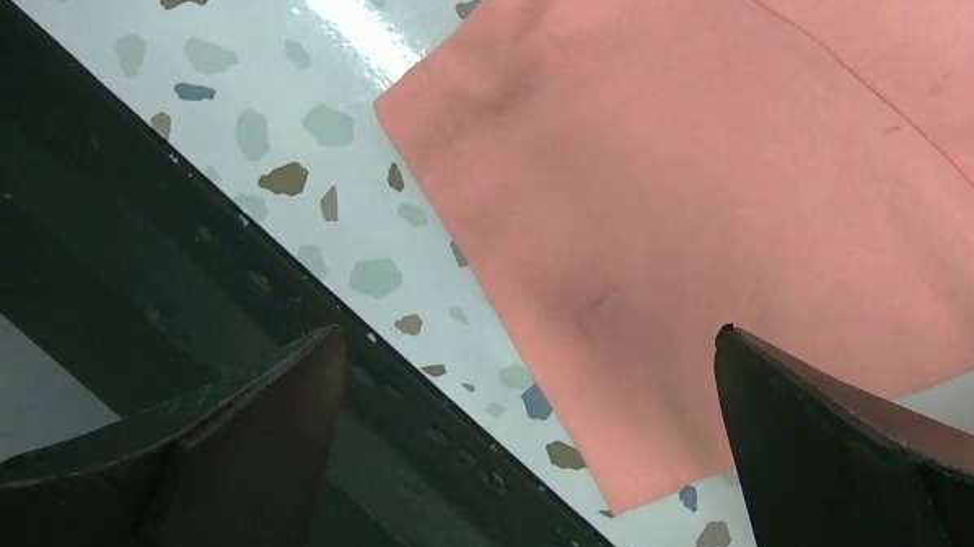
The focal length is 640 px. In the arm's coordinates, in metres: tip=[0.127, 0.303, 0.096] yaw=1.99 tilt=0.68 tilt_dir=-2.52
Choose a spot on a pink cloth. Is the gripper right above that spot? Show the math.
Pink cloth: at (743, 101)
Where the gripper would land: (569, 268)
Offset right in the image ≈ 0.057 m
Offset up in the image ≈ 0.058 m
Image right, in the arm's axes = (cos(yaw), sin(yaw)) = (cos(1.99), sin(1.99)) = (-0.407, 0.913)
Image up, in the arm's axes = (-sin(yaw), cos(yaw)) = (-0.913, -0.407)
Move = offset right × image right + offset up × image up = 0.057 × (-0.407, 0.913) + 0.058 × (-0.913, -0.407) = (-0.076, 0.028) m
New position = tip + move = (0.127, 0.303) + (-0.076, 0.028) = (0.051, 0.331) m
Length of the move = √((-0.076)² + 0.028²) = 0.081 m
Lined up (within 0.02 m)? 0.081 ≥ 0.02, so no
